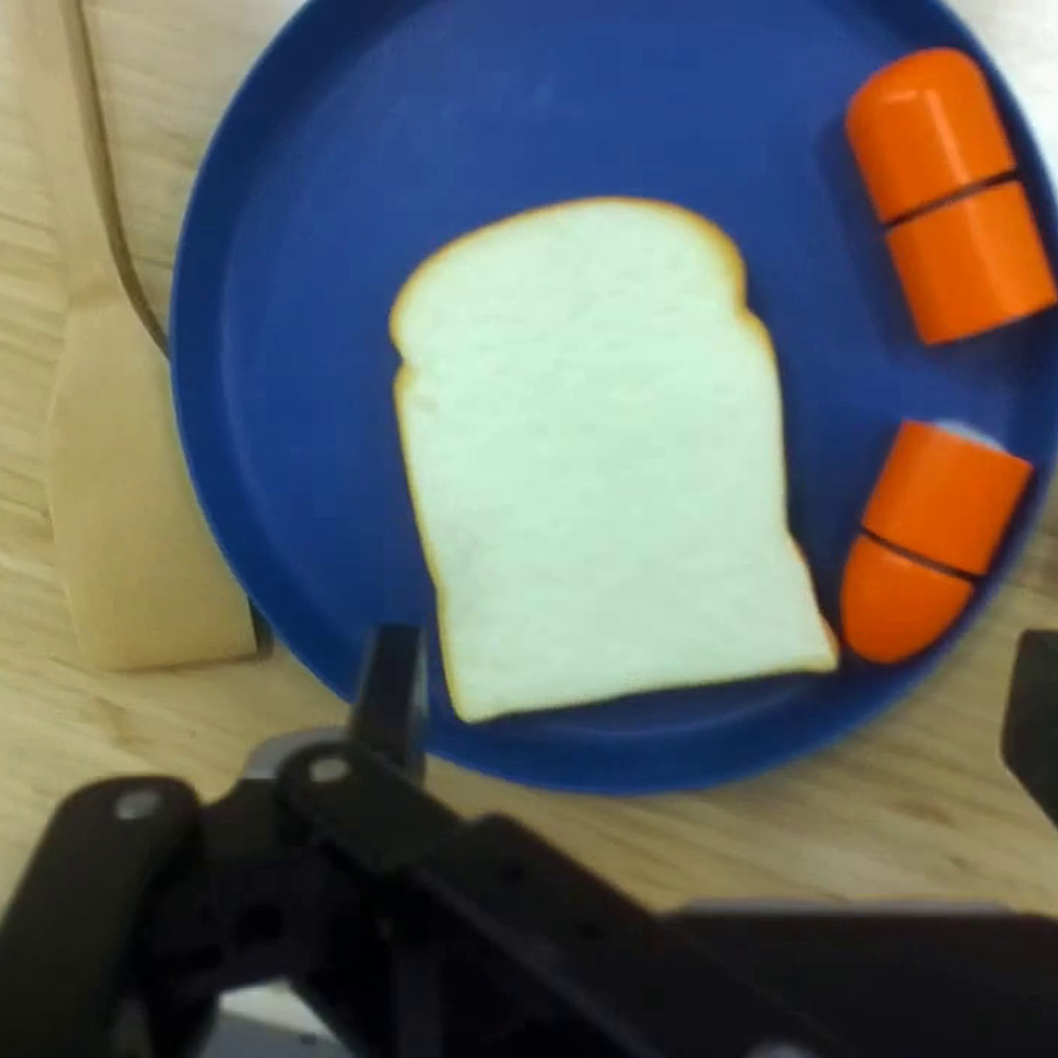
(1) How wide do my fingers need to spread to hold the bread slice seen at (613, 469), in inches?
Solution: 4 inches.
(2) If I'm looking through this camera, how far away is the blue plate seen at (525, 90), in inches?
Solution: 12 inches.
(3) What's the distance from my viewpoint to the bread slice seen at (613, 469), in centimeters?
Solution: 29 centimeters.
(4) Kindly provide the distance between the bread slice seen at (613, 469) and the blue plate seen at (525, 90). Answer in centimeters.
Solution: 11 centimeters.
